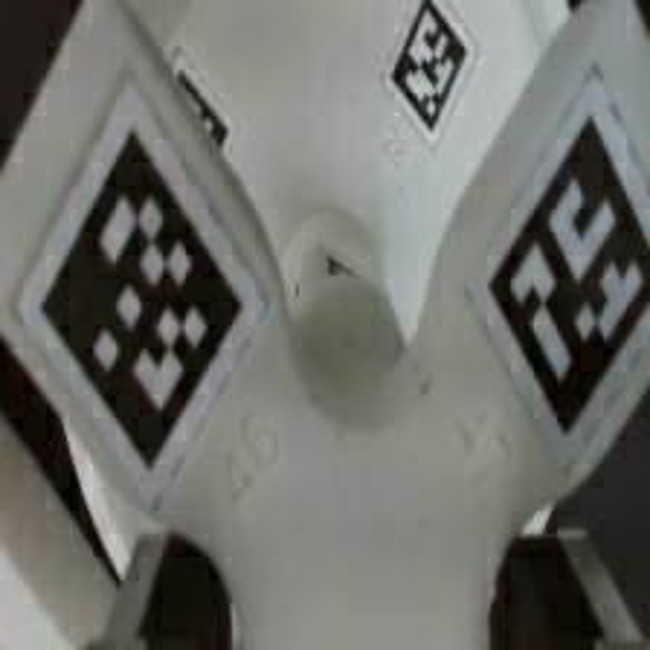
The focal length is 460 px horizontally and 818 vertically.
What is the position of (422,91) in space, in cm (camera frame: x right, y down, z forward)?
(3.4, -4.7, 16.9)

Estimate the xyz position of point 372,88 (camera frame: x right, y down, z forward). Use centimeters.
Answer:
(1.6, -4.8, 16.8)

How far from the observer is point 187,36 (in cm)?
16.2

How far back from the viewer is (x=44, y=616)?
172mm

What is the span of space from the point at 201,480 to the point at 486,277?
0.04 m

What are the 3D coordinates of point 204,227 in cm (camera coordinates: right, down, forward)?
(-1.5, -0.6, 5.5)

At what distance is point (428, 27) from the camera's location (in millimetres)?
165

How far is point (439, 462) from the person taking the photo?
6.2 centimetres

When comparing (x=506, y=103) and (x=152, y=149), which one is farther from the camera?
(x=506, y=103)

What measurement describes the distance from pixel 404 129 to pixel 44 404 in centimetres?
15.6

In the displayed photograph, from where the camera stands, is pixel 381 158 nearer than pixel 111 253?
No

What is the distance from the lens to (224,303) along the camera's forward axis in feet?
0.19

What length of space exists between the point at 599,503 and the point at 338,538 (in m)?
0.19

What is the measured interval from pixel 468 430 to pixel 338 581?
0.071 feet

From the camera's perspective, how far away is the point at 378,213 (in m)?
0.18

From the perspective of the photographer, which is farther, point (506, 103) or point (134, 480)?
point (506, 103)

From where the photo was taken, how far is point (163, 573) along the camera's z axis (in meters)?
0.07

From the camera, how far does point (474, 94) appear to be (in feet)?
0.56

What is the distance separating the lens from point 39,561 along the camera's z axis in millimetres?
172

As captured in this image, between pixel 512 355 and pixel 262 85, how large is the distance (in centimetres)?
12.7
